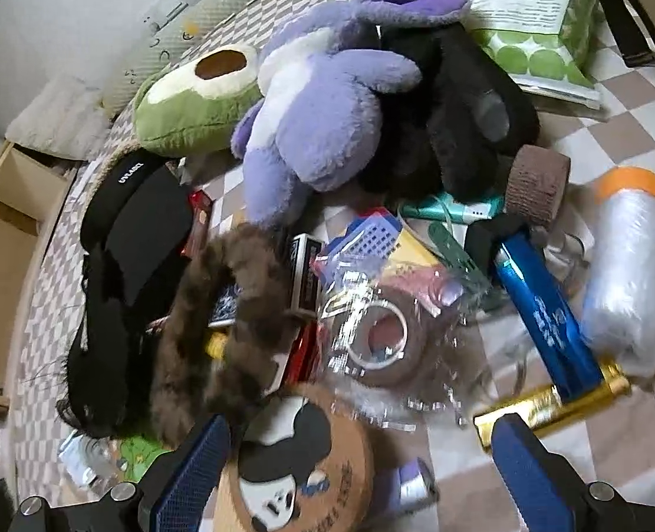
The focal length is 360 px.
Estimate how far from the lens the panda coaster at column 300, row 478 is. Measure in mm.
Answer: 158 mm.
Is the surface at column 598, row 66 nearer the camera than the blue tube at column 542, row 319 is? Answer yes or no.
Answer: No.
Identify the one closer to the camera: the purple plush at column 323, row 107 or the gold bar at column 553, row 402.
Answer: The gold bar.
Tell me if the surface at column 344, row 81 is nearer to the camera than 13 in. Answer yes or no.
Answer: Yes.
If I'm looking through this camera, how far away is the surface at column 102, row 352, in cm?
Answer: 26 cm.
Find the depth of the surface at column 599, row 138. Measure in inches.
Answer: 7 in.
